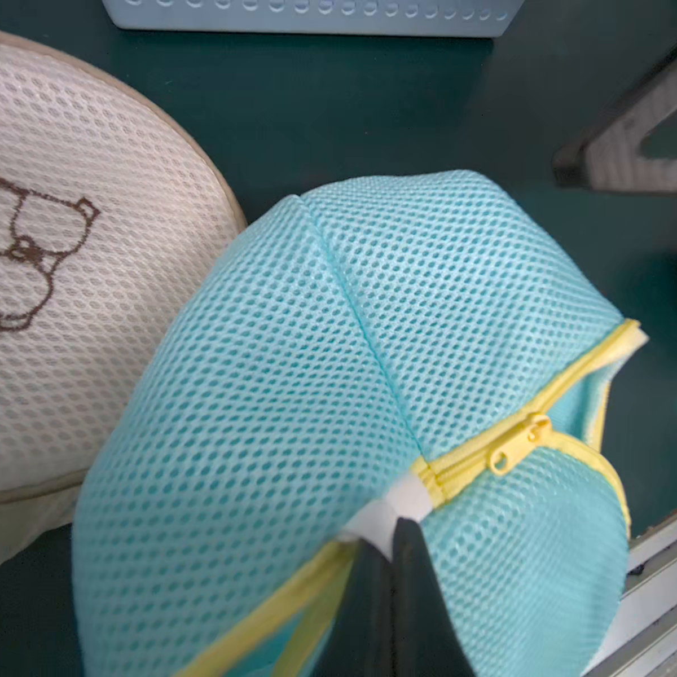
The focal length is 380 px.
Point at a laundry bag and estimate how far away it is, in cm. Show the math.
Pixel: (51, 219)
Opposite edges: (50, 49), (50, 527)
Span in the image = 527 − 49 = 478 px
Actual span ≈ 18.0 cm
Distance from the camera = focal length × actual span / span in the image = 380 × 18.0 / 478 = 14.3 cm
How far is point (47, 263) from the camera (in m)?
0.135
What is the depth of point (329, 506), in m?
0.096
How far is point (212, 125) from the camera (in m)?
0.217
